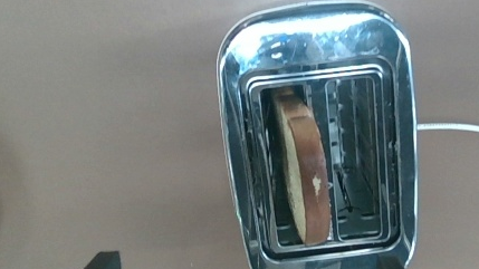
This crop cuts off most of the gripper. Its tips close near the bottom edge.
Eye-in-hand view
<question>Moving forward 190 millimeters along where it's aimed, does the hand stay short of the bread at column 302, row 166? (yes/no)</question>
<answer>no</answer>
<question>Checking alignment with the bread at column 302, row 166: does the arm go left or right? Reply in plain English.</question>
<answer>Right.</answer>
